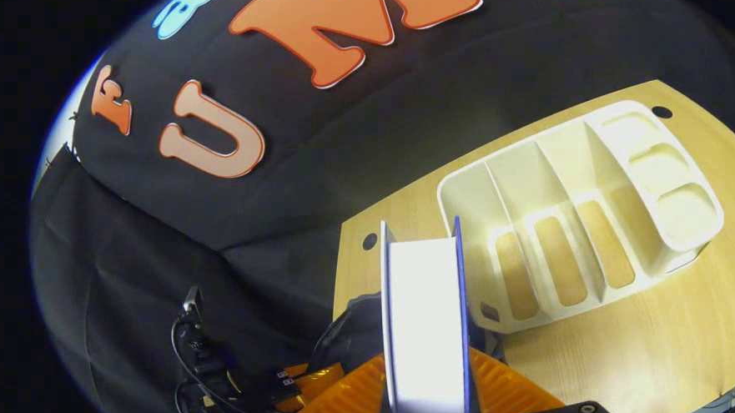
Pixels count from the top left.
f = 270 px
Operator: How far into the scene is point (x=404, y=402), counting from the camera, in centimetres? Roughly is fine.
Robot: 9 centimeters.
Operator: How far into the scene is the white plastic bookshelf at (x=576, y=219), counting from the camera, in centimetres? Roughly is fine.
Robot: 36 centimeters.
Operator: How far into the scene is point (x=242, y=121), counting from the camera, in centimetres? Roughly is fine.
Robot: 53 centimeters.
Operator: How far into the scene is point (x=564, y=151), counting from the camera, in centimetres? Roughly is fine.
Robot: 31 centimeters.
